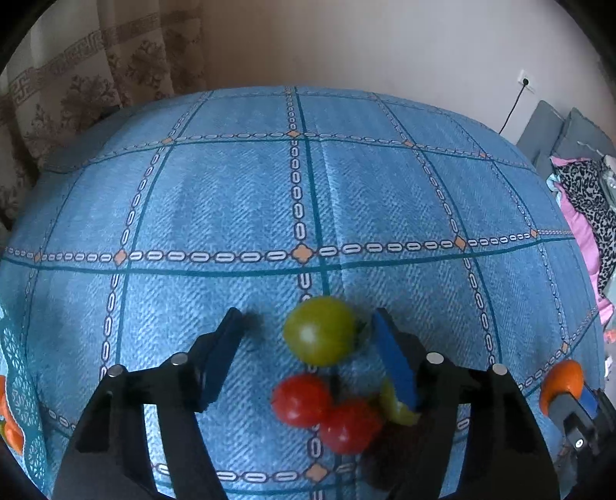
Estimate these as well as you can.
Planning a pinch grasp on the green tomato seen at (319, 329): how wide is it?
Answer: Roughly 3 centimeters
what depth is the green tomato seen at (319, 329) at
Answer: Roughly 10 centimeters
